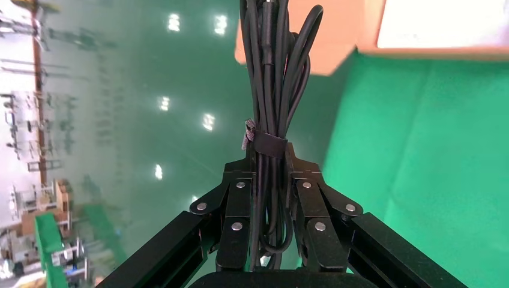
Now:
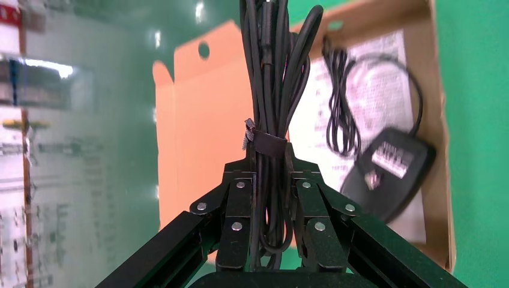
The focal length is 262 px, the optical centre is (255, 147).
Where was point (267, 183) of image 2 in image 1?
moved
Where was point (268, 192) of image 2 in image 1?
moved
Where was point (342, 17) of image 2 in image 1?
out of view
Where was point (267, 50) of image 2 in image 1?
moved
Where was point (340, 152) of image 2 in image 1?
out of view
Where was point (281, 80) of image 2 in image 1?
moved
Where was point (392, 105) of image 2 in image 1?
out of view
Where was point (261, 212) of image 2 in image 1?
moved
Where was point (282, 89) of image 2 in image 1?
moved
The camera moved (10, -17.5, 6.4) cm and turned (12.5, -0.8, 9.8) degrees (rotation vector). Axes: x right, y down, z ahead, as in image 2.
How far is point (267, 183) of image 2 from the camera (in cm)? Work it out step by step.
Match in image 1: it moved, so can't triangulate
Depth by eye ≈ 14.9 cm
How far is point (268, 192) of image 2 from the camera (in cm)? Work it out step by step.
Match in image 1: it moved, so can't triangulate
Depth by eye ≈ 15.1 cm
